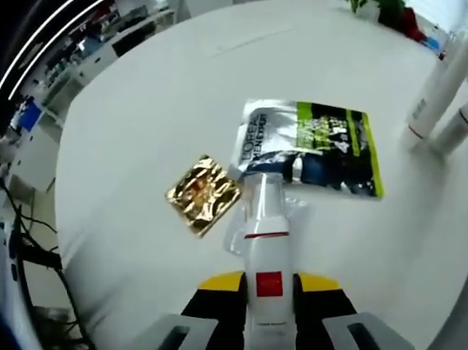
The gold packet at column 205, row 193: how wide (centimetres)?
About 6.3 centimetres
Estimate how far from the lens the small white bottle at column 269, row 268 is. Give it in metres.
About 0.102 metres
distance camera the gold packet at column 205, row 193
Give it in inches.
About 7.0 inches
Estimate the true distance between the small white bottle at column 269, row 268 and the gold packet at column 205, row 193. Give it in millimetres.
About 106 millimetres
